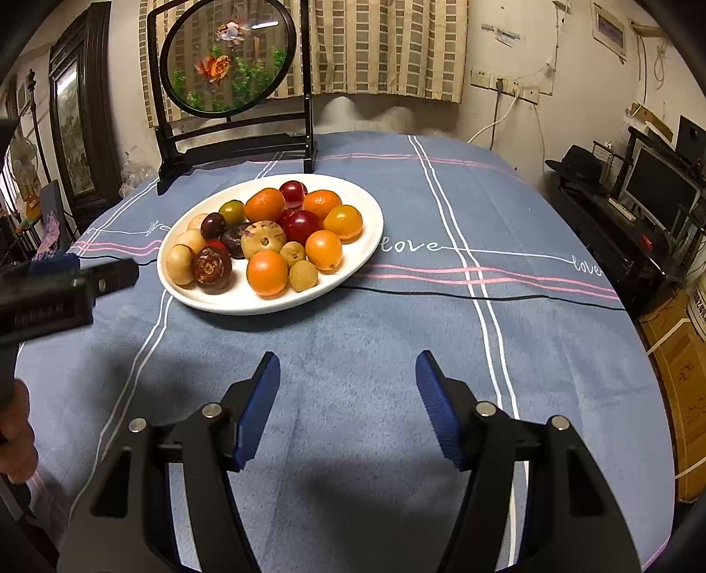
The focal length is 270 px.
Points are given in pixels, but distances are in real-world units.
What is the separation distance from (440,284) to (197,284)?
0.786 ft

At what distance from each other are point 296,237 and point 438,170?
1.029 feet

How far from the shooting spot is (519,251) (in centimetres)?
27.3

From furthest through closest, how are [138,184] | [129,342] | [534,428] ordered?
[138,184] → [129,342] → [534,428]

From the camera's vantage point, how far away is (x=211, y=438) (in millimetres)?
61

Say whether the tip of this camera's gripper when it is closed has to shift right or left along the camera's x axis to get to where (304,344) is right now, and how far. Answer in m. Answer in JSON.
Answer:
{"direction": "left", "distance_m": 0.037}

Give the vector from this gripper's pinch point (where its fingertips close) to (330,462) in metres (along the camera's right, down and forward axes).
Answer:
(-0.013, 0.072, 0.014)

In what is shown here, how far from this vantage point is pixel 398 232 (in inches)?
12.01

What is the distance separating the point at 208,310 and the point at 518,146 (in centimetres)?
133.6

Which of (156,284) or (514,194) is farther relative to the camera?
(514,194)

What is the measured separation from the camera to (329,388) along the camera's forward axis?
18.0 centimetres

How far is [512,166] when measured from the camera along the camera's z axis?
3.326 ft

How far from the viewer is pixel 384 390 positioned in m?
0.178

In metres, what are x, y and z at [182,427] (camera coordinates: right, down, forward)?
(-0.052, 0.044, 0.064)

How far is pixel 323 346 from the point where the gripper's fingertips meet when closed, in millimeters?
80

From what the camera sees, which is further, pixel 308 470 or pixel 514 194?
pixel 514 194

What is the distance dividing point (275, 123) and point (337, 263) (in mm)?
1084

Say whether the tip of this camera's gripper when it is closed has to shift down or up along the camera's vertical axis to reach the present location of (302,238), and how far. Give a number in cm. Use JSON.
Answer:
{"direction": "up", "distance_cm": 8.4}

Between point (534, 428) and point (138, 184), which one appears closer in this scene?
point (534, 428)

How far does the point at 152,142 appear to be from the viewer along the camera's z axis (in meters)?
1.033

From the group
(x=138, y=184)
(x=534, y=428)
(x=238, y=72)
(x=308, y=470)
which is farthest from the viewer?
(x=138, y=184)

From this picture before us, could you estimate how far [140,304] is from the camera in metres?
0.234

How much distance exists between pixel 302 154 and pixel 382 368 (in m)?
0.518

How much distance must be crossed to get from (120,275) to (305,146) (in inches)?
18.59

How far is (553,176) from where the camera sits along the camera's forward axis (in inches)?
38.86

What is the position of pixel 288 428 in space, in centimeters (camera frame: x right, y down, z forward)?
(-4.0, 9.3, 15.8)

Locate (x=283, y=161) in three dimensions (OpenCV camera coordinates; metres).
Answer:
(-0.142, -0.269, 0.522)
